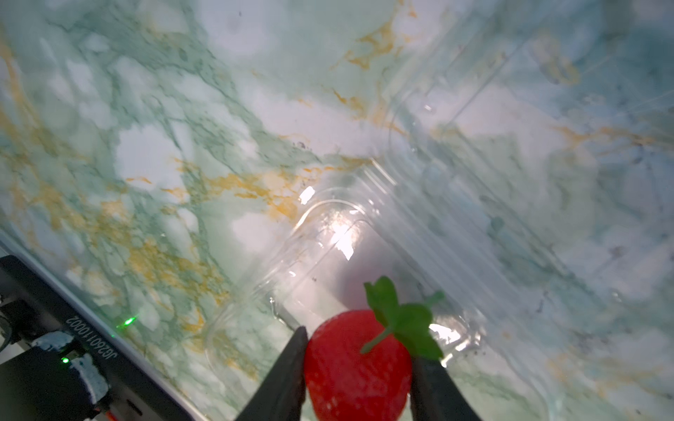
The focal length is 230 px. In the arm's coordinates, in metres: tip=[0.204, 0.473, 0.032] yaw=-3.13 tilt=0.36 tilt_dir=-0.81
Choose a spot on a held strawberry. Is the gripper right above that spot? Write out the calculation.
Held strawberry: pixel (357, 367)
Spot straight below the gripper: (351, 339)
Gap right in the picture ≈ 0.007 m
Gap up in the picture ≈ 0.007 m, ignoring height (the point only appears below the landing spot because of the viewpoint)
Picture right, in the arm's axes = (cos(yaw), sin(yaw)) = (cos(-3.13), sin(-3.13)) = (-1.000, -0.012)
Picture up, in the arm's axes = (-sin(yaw), cos(yaw)) = (0.012, -1.000)
Move = gap right · picture right + gap up · picture up = 0.007 · (-1.000, -0.012) + 0.007 · (0.012, -1.000) = (-0.007, -0.007) m
Target = tip + move = (0.204, 0.473) + (-0.007, -0.007) = (0.197, 0.466) m
Length of the move = √((-0.007)² + (-0.007)²) = 0.010 m
Lined up (within 0.02 m)? 0.010 < 0.02, so yes
